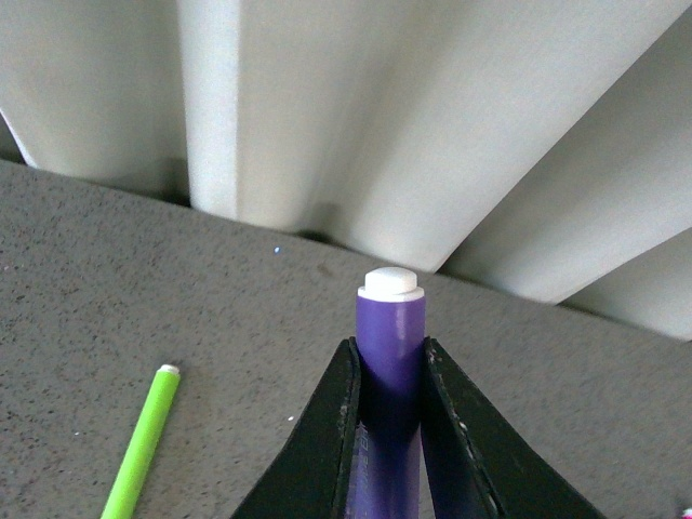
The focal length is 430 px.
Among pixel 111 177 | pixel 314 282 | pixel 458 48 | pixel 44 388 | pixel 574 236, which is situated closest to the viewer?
pixel 458 48

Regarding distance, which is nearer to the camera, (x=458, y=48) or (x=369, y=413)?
(x=369, y=413)

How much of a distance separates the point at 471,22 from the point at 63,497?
0.352 meters

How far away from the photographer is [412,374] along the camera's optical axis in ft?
0.290

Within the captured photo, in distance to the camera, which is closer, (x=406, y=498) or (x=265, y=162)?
(x=406, y=498)

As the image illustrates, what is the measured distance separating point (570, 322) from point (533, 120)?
0.267 meters

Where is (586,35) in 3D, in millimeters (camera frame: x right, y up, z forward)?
(111, 107, 198)

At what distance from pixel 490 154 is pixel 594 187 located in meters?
0.086

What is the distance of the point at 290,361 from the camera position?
0.367 metres

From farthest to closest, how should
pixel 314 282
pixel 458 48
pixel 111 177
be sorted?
pixel 314 282, pixel 111 177, pixel 458 48

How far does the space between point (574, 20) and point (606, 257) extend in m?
0.186

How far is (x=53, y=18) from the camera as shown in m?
0.250

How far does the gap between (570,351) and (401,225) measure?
252mm

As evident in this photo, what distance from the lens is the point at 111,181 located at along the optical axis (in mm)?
348

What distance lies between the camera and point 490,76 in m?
0.226

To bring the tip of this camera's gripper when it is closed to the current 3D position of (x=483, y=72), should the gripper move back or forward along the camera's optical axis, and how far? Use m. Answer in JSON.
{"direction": "forward", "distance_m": 0.124}

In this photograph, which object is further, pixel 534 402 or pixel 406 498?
pixel 534 402

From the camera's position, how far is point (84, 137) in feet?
1.041

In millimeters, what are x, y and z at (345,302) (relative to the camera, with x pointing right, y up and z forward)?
(0, -35, 408)

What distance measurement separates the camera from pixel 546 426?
425 mm

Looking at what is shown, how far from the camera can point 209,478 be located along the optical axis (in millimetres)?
294

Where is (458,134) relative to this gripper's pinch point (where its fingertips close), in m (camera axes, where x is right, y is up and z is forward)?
(0.058, 0.099, 0.154)

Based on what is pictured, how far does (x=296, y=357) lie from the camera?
371 millimetres

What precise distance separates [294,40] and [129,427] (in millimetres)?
269

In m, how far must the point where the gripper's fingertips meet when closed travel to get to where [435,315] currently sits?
0.319

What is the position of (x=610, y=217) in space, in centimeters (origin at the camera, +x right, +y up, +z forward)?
(18.2, 3.3, 29.5)

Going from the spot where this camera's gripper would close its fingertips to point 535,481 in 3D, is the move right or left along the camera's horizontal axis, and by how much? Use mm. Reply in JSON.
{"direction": "right", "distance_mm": 18}
